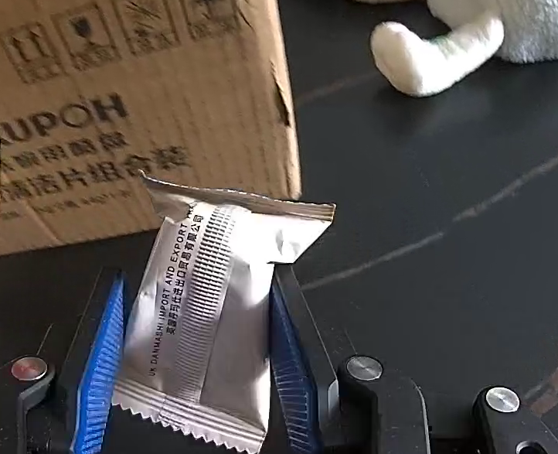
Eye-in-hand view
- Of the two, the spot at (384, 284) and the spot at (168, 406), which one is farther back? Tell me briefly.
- The spot at (384, 284), by depth.
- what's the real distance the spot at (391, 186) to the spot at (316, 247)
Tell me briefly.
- Looks like 5.3 centimetres.
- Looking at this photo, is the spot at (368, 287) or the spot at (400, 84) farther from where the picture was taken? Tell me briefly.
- The spot at (400, 84), by depth.
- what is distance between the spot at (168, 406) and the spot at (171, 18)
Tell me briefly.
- I get 11.8 centimetres.
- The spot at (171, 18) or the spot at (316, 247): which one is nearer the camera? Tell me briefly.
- The spot at (171, 18) is closest.
